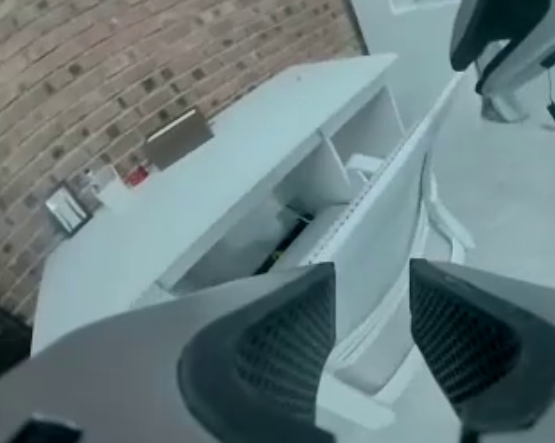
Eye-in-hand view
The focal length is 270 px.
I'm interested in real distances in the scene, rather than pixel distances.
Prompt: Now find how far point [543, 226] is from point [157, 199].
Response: roughly 1.252 meters

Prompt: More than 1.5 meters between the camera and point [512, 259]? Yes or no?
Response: no

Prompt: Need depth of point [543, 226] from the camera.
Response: roughly 0.708 meters

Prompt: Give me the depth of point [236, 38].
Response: roughly 0.954 meters

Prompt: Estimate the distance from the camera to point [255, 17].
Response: roughly 0.953 meters

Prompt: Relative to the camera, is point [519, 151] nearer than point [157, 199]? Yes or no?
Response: no

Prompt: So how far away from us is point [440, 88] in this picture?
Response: roughly 1.122 meters

